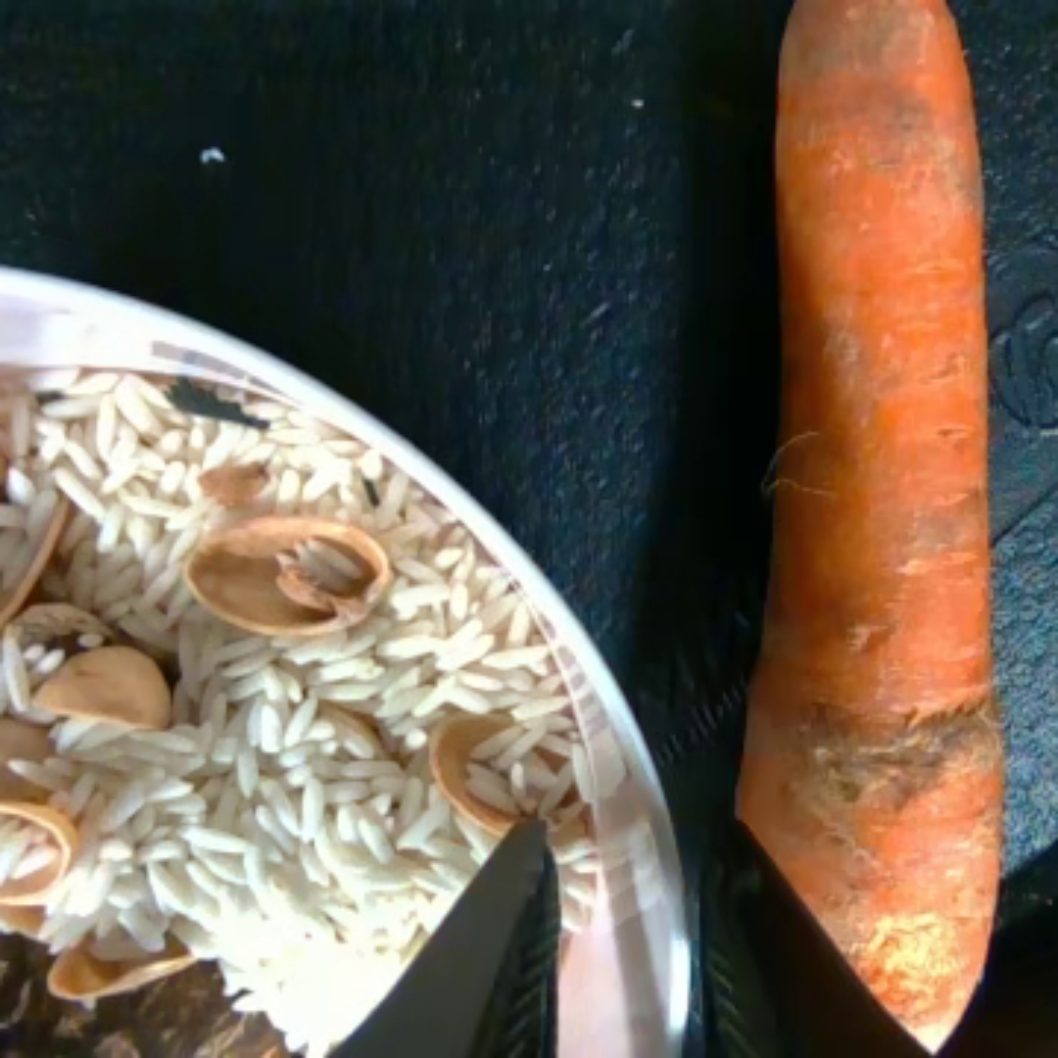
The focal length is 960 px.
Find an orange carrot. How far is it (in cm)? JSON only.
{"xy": [874, 721], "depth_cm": 9.9}
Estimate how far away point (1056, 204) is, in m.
0.114
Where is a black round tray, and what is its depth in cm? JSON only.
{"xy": [468, 218], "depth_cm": 11.2}
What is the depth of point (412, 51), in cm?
10.8
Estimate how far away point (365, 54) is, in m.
0.108
